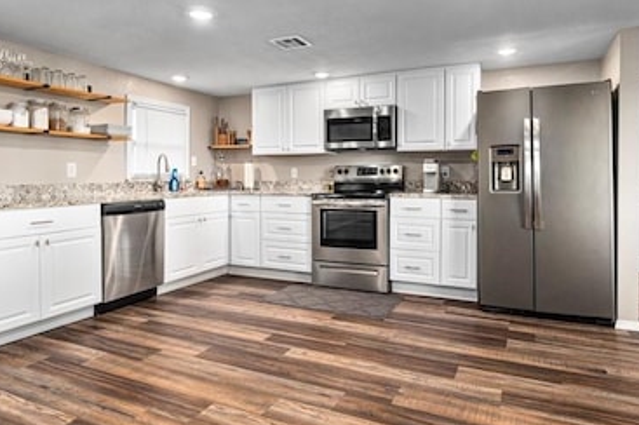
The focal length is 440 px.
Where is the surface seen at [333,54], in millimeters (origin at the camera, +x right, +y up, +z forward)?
(134, 1455, 3937)

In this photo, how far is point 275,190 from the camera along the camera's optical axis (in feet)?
18.7

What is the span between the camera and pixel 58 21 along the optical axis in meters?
3.09

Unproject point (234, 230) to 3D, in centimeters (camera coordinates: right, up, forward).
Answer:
(-99, -19, 525)

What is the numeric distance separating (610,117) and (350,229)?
8.06 feet

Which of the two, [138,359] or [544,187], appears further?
[544,187]

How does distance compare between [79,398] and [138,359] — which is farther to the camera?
[138,359]

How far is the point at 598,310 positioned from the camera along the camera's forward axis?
3.43 meters

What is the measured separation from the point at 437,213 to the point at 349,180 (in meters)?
1.17

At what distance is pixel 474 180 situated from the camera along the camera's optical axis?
15.0 feet

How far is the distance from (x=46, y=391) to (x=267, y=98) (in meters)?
3.69

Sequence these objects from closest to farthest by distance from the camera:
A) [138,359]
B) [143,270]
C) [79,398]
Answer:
[79,398]
[138,359]
[143,270]

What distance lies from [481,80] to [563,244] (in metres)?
1.96

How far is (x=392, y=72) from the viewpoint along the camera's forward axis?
4.57m

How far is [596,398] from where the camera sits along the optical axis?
7.66 ft

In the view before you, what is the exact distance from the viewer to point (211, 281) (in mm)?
5039

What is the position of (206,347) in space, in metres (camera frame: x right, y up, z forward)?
(-0.75, -0.88, 3.05)

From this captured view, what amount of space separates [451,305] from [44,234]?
3353 millimetres

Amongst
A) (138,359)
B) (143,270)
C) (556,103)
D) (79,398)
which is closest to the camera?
(79,398)

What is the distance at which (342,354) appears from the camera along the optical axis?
9.59 feet

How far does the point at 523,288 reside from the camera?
3.66m

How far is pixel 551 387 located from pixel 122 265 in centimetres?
335

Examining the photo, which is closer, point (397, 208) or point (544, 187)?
point (544, 187)
